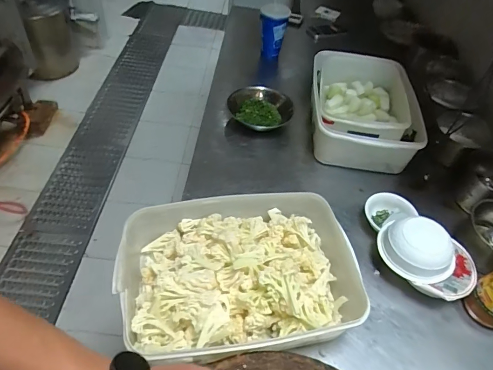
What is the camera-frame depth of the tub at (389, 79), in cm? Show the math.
Edge pixels: (369, 55), (369, 171)
Physical span across the view ≈ 31.2 cm
Apparent span = 171 - 55 = 116 px
Focal length ≈ 370 px
Distance = focal length * physical span / apparent span = 370 * 31.2 / 116 = 99.5 cm
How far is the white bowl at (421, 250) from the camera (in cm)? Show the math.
Edge pixels: (378, 249), (454, 249)
Physical span across the view ≈ 15.0 cm
Apparent span = 454 - 378 = 76 px
Distance = focal length * physical span / apparent span = 370 * 15.0 / 76 = 73.0 cm
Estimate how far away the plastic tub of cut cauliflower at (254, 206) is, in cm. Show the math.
Edge pixels: (113, 293), (354, 253)
Physical span across the view ≈ 43.8 cm
Apparent span = sqrt((354 - 113)^2 + (293 - 253)^2) = 244 px
Distance = focal length * physical span / apparent span = 370 * 43.8 / 244 = 66.4 cm
